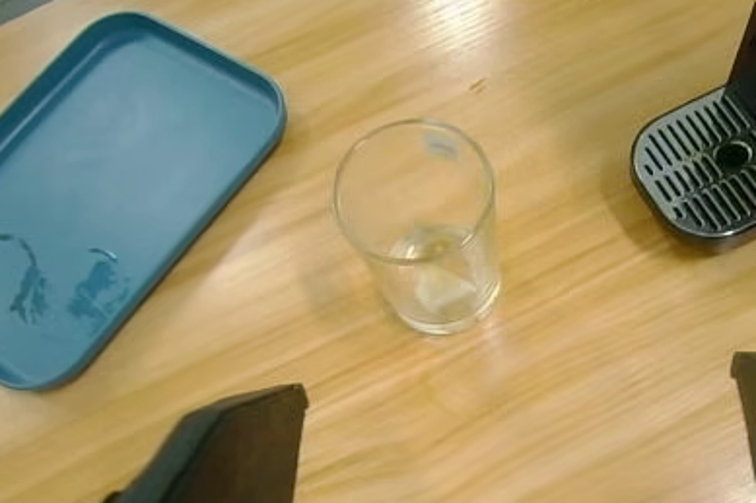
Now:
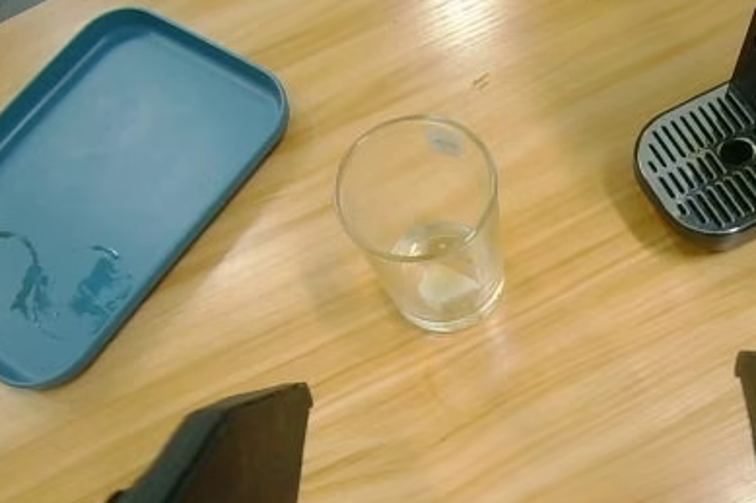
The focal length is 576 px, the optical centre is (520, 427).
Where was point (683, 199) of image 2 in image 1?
[679, 202]
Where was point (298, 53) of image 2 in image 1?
[296, 57]
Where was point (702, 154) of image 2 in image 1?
[698, 157]
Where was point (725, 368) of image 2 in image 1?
[722, 369]
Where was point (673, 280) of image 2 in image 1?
[669, 283]
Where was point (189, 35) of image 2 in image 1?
[187, 39]
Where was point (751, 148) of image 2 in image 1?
[746, 152]
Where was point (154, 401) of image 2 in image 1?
[151, 403]
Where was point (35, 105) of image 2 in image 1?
[34, 108]
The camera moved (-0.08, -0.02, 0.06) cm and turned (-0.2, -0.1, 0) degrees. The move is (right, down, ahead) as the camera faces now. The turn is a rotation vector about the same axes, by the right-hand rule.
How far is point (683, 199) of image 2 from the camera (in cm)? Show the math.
In image 1: (679, 202)
Lens distortion: small
With the camera's turn undone = (679, 202) rotated by (0.2, 0.1, 0) degrees = (680, 200)
Parallax in x = 680 - 683 = -3 px, too small to triangulate
Depth: about 31.0 cm
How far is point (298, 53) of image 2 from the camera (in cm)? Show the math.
In image 1: (296, 57)
Lens distortion: small
With the camera's turn undone = (296, 57) rotated by (0.2, 0.1, 0) degrees = (297, 54)
Parallax in x = 297 - 298 = -1 px, too small to triangulate
Depth: about 37.7 cm
